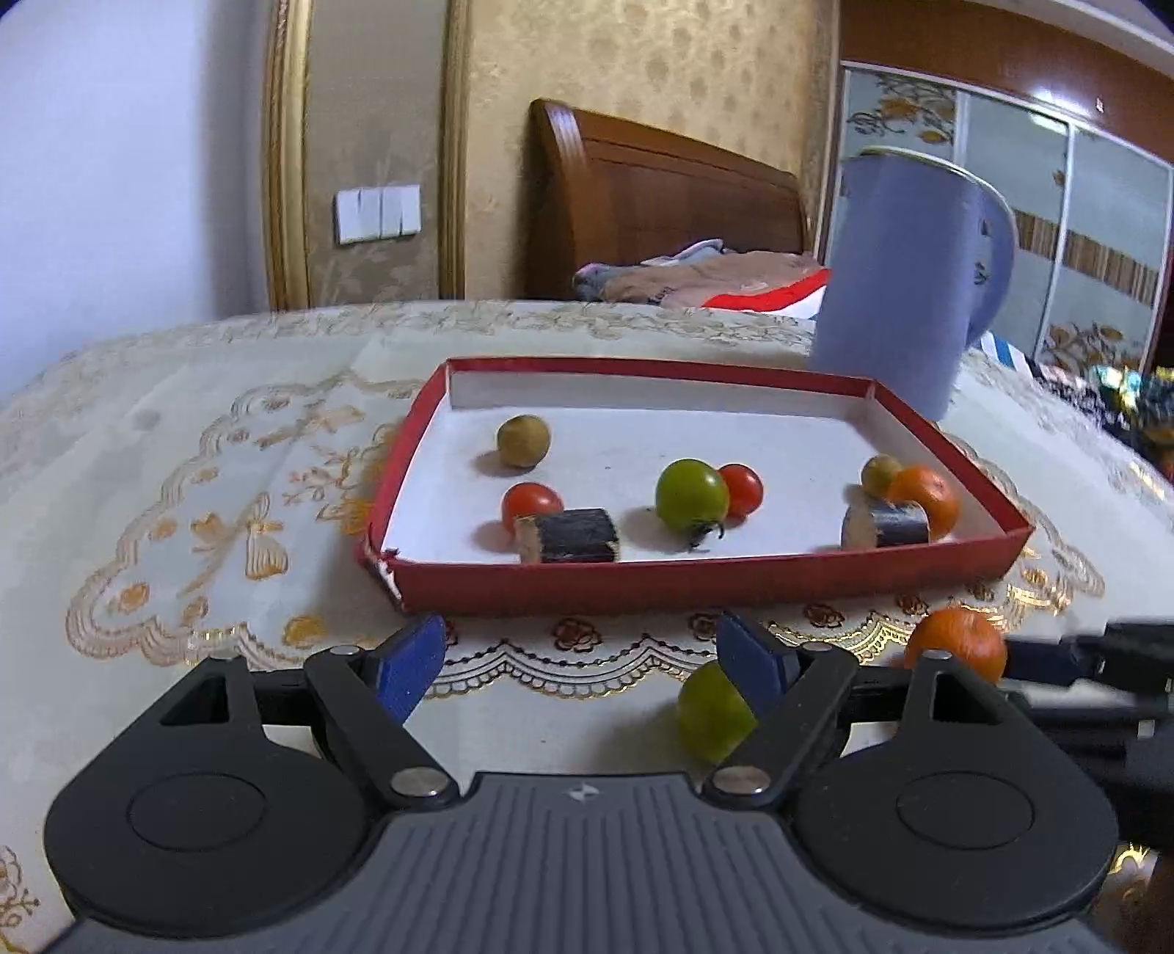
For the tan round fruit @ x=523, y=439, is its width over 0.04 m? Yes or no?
No.

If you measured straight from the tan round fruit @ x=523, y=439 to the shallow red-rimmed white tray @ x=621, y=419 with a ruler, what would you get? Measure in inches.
Just about 3.5 in.

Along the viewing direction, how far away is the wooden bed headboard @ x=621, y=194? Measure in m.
Approximately 1.247 m.

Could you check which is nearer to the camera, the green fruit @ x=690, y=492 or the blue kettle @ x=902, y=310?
It's the green fruit.

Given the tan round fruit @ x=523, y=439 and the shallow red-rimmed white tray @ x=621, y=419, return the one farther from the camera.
That would be the shallow red-rimmed white tray.

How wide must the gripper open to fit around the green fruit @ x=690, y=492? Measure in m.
Close to 0.037 m.

